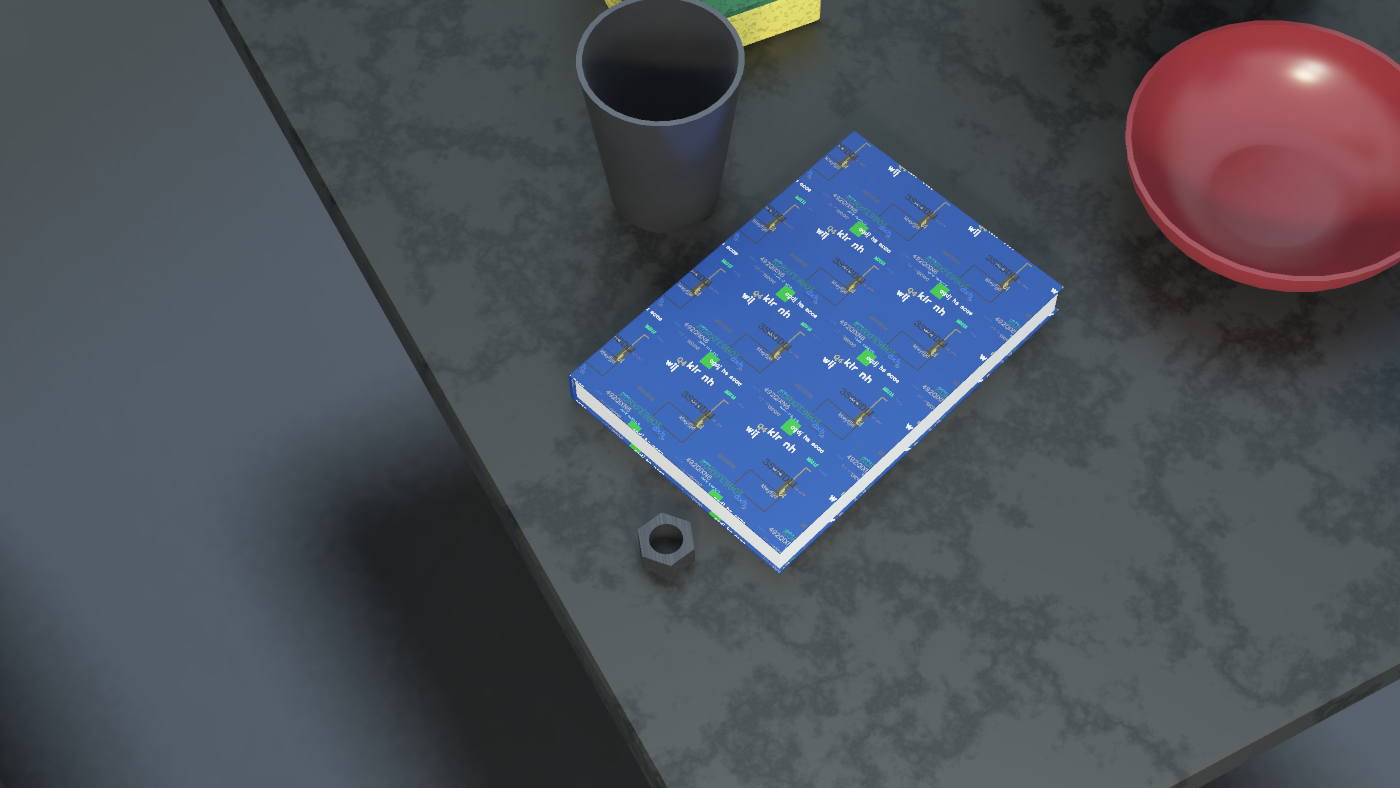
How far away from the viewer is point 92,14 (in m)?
2.350

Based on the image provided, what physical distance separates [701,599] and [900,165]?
0.871 feet

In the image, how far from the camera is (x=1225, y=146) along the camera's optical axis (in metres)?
1.291

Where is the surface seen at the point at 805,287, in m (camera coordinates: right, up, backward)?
(0.054, 0.054, -1.225)

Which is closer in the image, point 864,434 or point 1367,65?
point 864,434

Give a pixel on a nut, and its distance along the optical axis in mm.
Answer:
[662, 530], 1170 mm

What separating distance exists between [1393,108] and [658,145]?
1.307ft

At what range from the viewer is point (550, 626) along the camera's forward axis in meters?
2.003

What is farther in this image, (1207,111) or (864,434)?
(1207,111)

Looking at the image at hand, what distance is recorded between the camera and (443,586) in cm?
202.3

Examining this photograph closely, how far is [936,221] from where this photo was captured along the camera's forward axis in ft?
4.087

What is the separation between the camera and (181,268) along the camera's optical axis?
7.196 ft

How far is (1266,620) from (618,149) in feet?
1.287

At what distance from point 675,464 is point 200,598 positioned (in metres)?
0.950

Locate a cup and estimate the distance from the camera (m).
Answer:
(662,83), 1.260 m

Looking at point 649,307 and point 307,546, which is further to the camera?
point 307,546

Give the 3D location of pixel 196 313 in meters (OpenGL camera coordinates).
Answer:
(-0.455, 0.073, -2.168)

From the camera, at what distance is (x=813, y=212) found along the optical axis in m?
1.249

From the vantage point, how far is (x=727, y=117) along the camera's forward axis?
1.198 meters
